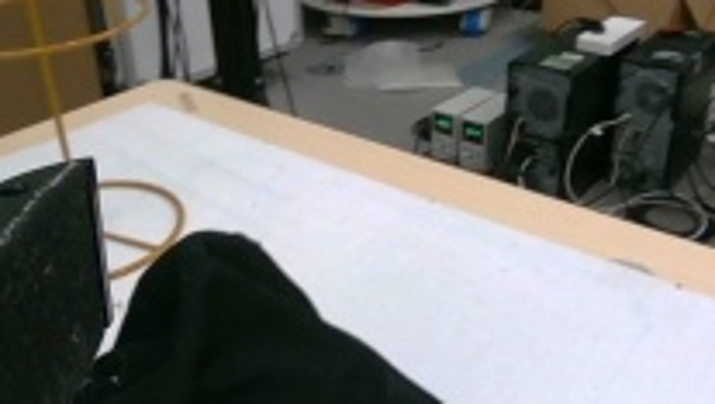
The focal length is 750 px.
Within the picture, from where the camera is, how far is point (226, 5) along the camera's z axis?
5.425 ft

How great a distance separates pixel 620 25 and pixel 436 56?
3.765 ft

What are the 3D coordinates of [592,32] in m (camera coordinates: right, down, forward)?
(0.571, -0.414, 1.825)

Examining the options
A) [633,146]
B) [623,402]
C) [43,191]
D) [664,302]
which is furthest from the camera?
[633,146]

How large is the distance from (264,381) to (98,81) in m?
2.202

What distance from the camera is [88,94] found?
2.249m

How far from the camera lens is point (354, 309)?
0.502 m

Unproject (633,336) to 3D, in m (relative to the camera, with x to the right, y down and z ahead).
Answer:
(0.169, 0.082, 0.468)

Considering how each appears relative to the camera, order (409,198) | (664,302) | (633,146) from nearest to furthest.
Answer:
1. (664,302)
2. (409,198)
3. (633,146)

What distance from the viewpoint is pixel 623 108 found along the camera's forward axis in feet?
6.038

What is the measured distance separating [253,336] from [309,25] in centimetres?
317.8

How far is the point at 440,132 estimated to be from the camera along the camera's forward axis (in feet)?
6.877

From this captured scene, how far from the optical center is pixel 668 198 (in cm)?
184.4

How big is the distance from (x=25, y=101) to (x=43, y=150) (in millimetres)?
1521

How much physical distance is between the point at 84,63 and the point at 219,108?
5.003 feet

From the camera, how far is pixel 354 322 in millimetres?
490

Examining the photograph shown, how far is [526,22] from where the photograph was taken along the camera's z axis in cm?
331.0

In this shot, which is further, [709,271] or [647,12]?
[647,12]

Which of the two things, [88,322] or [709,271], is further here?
[709,271]

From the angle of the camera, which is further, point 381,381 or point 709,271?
point 709,271

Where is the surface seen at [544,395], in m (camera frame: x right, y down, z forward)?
(0.104, 0.108, 0.428)

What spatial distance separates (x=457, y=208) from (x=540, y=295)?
0.149m

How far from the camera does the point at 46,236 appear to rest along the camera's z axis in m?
0.082
